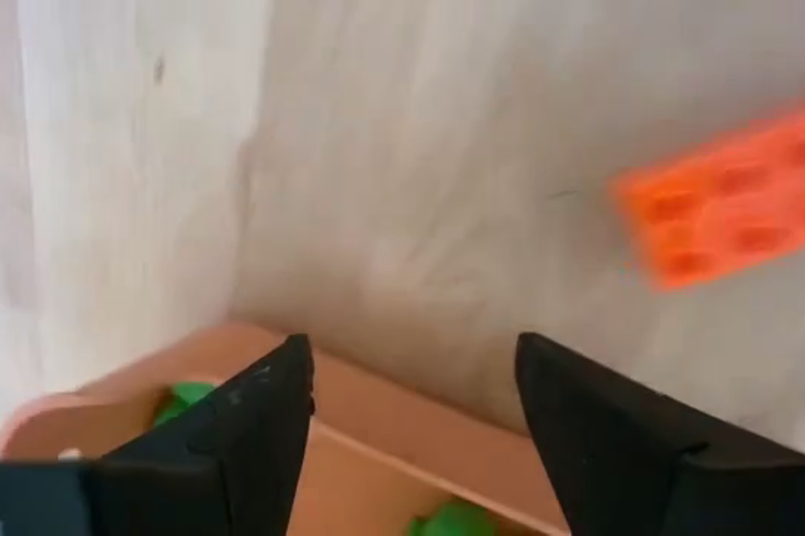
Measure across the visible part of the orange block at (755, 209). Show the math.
Real size ≈ 3.2 cm
Edges: (727, 137), (774, 256)
Size in the image = √((774 − 727)² + (256 − 137)²) = 128 px
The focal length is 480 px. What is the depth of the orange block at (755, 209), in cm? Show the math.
Distance from the camera = focal length × real size ÷ size in the image = 480 × 3.2 ÷ 128 = 12.0 cm
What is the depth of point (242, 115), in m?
0.161
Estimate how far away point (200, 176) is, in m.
0.173
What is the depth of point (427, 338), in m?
0.174
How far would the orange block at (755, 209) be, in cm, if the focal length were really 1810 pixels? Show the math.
Distance from the camera = focal length × real size ÷ size in the image = 1810 × 3.2 ÷ 128 = 45.2 cm
